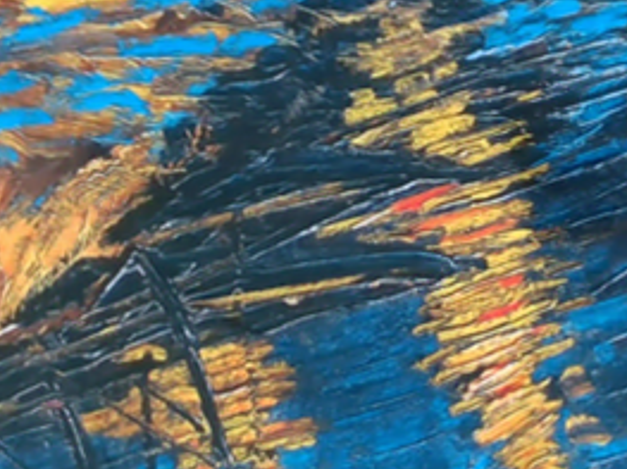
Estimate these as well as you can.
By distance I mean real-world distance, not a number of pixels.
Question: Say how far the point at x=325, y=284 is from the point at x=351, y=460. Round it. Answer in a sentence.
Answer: The straight-line distance between the point at x=325, y=284 and the point at x=351, y=460 is 7 cm.

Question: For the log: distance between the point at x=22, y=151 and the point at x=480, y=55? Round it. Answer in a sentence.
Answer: Between the point at x=22, y=151 and the point at x=480, y=55, the distance is 18 cm.

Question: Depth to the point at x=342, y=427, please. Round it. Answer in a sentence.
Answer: Along the camera's viewing axis, the point at x=342, y=427 is 41 cm out.

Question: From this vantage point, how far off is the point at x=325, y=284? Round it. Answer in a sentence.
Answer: The photo places the point at x=325, y=284 at a depth of 41 cm.

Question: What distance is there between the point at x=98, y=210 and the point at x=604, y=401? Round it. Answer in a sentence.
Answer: The actual distance between the point at x=98, y=210 and the point at x=604, y=401 is close to 20 cm.

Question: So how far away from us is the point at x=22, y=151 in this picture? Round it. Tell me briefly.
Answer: The point at x=22, y=151 sits 42 cm from the camera.

